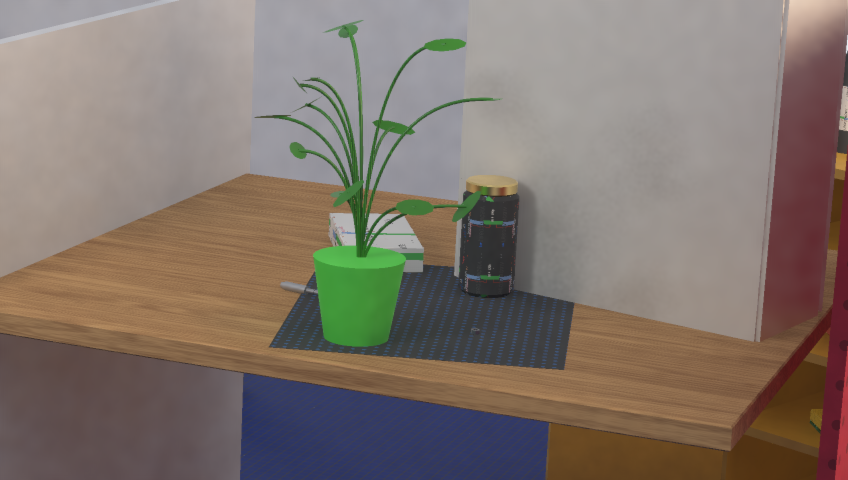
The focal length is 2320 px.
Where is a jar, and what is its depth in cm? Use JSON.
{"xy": [489, 237], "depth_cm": 298.1}
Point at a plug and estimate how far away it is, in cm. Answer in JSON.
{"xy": [298, 288], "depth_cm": 297.7}
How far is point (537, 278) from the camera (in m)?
3.032
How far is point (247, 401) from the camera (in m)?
5.094
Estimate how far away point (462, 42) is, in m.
2.678
